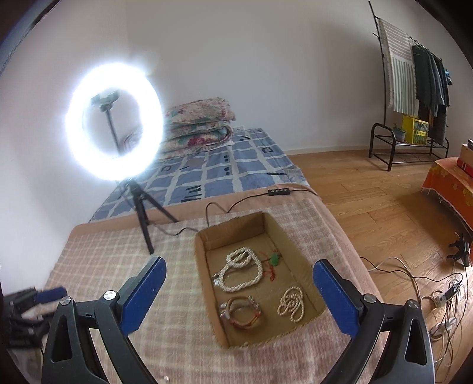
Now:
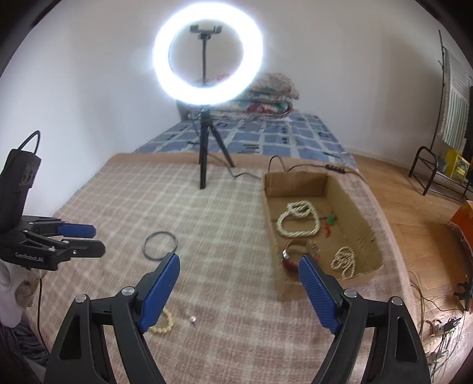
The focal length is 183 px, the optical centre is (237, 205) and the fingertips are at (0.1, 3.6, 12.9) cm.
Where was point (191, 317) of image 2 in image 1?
[165, 377]
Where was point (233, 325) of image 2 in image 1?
[198, 379]
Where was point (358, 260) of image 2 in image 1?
[307, 298]
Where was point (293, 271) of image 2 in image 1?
[238, 329]
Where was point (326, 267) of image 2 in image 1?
[274, 315]
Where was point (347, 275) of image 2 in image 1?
[296, 317]
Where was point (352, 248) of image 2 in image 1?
[299, 287]
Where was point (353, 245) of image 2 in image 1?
[301, 283]
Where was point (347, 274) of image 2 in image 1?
[295, 316]
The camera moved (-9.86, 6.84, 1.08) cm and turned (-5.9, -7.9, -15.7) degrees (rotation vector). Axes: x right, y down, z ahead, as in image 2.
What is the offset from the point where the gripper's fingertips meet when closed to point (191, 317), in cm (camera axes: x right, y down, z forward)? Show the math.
Same point in image 1: (165, 377)
Lens distortion: too large to triangulate
Depth ~ 21.7 cm
Right of the camera ~ -6.6 cm
Down from the camera ~ 15.9 cm
From the fingertips = (right, down, depth) - fingertips = (-6.6, 15.9, 21.7) - (0.1, 3.6, 12.9) = (-6.7, 12.3, 8.8) cm
Would closing now pinch that exact spot? no
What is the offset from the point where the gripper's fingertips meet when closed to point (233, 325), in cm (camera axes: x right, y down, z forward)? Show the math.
Same point in image 1: (198, 379)
Lens distortion: too large to triangulate
Depth ~ 21.0 cm
Right of the camera ~ -0.6 cm
Down from the camera ~ 16.3 cm
From the fingertips = (right, down, depth) - fingertips = (-0.6, 16.3, 21.0) - (0.1, 3.6, 12.9) = (-0.7, 12.7, 8.1) cm
Would closing now pinch that exact spot? no
